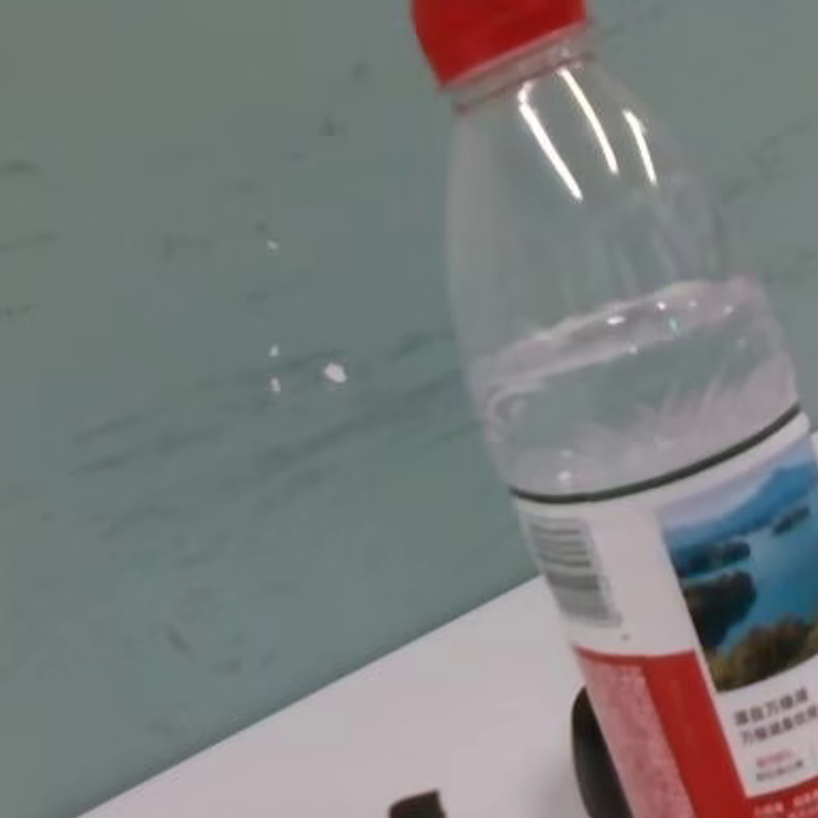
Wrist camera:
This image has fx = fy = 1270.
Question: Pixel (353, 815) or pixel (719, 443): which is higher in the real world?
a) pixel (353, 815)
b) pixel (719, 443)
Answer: b)

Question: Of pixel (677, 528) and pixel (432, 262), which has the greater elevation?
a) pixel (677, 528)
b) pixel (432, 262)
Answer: b)

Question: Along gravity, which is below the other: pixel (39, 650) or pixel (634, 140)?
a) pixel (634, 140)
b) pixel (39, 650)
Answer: b)

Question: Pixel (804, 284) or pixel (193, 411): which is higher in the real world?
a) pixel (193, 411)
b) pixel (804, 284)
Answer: a)

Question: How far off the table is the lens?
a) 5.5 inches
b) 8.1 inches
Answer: b)

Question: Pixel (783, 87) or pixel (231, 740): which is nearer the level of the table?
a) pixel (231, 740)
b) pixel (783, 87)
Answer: a)

